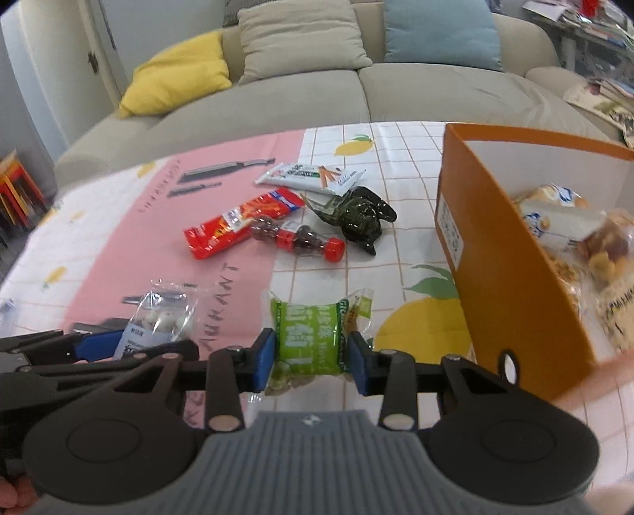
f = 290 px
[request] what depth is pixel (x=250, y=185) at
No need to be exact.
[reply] It's about 16 inches away.
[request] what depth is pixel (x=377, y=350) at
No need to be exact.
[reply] It's about 8 inches away.
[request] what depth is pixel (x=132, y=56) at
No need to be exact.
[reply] It's about 42 inches away.
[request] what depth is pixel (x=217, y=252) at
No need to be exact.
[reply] It's about 12 inches away.
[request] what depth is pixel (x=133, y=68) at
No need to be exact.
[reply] It's about 44 inches away.
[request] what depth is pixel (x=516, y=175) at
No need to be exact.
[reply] It's about 9 inches away.
